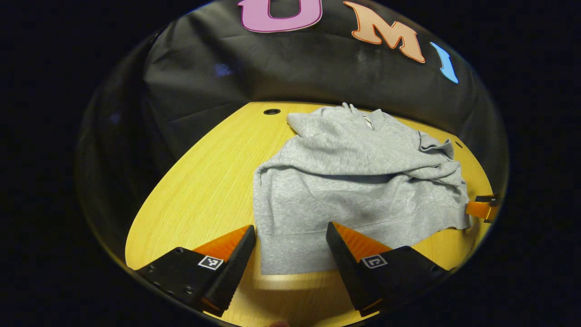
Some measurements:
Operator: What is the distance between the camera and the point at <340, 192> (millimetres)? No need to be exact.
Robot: 166 mm
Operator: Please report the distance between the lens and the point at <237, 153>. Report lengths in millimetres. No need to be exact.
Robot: 255 mm
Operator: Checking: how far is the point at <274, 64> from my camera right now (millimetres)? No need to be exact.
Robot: 372 mm
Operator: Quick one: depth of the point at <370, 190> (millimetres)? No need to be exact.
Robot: 174 mm
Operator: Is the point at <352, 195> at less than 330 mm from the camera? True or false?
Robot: true
